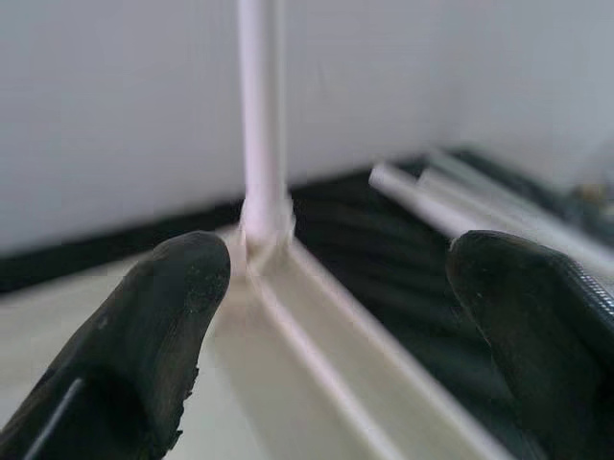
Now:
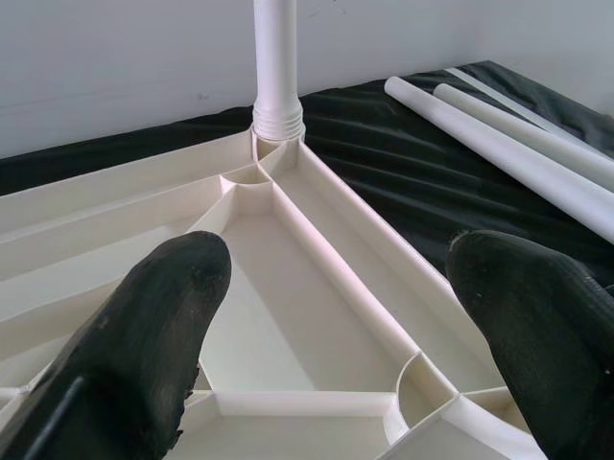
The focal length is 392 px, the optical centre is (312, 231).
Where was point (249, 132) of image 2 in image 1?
[239, 231]
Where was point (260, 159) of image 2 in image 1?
[249, 260]
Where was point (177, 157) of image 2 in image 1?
hidden
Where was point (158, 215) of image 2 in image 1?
hidden
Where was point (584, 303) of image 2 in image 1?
on the gripper
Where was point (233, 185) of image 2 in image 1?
hidden
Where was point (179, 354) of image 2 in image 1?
on the gripper
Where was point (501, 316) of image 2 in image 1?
on the gripper
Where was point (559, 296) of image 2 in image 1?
on the gripper
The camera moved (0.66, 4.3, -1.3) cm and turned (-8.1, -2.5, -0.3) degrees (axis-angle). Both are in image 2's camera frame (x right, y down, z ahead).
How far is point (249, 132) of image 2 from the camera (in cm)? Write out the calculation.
Same point in image 1: (239, 231)
Lens distortion: small
Without the rotation = (239, 231) rotated by (8.1, 2.5, 0.3) degrees = (256, 175)
Parallax in y = 175 − 132 = 43 px
Pixels from centre = 175 − 231 = -56 px
Depth = (focal length × move down − pixels from centre × move ahead) / parallax = (392 × 4.3 − (-56) × (-1.3)) / 43 = (1685.6 − 72.8) / 43 = 1612.8 / 43 = 37.5 cm
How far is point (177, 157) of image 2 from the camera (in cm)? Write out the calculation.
Same point in image 1: hidden, so can't triangulate
Depth by eye ≈ 37.6 cm
